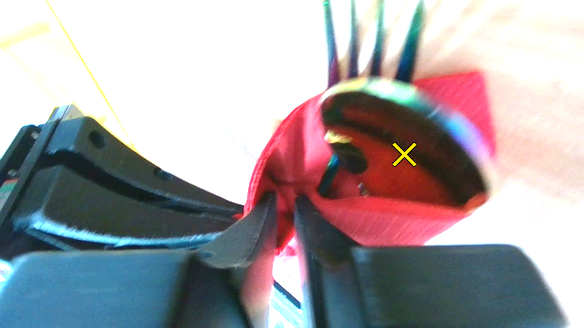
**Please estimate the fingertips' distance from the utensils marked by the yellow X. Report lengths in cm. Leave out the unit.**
7.9

